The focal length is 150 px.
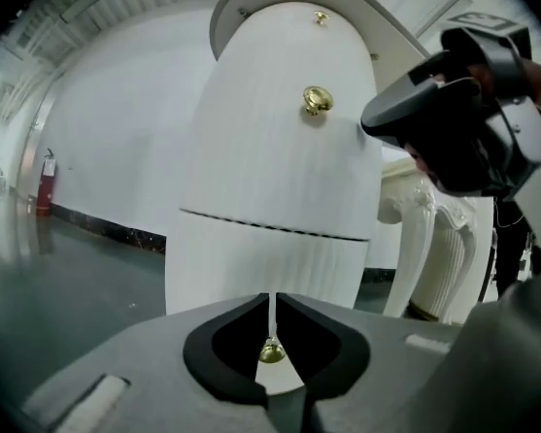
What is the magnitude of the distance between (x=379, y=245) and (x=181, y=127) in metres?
1.195

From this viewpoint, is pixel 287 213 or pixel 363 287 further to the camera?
pixel 363 287

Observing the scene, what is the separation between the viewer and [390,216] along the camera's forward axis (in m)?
0.361

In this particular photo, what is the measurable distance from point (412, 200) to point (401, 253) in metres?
0.087

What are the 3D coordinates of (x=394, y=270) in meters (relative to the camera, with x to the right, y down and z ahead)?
(0.749, 0.322, 0.680)

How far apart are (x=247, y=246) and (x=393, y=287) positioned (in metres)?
0.253

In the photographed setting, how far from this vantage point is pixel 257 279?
130mm

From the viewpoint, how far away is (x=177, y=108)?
1.984 feet

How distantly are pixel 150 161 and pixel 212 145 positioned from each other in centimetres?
74.3

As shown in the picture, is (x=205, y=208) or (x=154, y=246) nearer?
(x=205, y=208)

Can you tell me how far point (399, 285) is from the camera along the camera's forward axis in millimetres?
173

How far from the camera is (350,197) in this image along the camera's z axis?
137mm

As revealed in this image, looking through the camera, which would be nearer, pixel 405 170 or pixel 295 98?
pixel 295 98

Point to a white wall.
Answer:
(116, 142)

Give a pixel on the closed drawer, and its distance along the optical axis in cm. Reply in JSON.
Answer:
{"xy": [261, 268], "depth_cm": 13.1}

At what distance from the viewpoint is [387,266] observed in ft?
2.221

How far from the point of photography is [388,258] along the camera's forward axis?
2.220ft

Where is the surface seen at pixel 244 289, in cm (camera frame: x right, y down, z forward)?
(-2.6, 7.0, 13.0)

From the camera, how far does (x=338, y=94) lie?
126 millimetres
